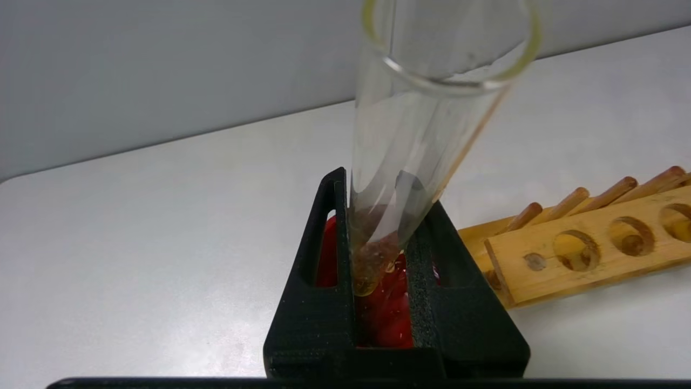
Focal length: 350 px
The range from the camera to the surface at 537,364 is 23.2cm.
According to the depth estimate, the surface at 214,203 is 30.5cm from the camera.
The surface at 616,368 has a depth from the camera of 22.7cm.
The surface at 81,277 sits 28.3cm from the camera.
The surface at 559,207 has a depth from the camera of 21.4cm.
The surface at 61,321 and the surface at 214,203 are 14.4cm apart.
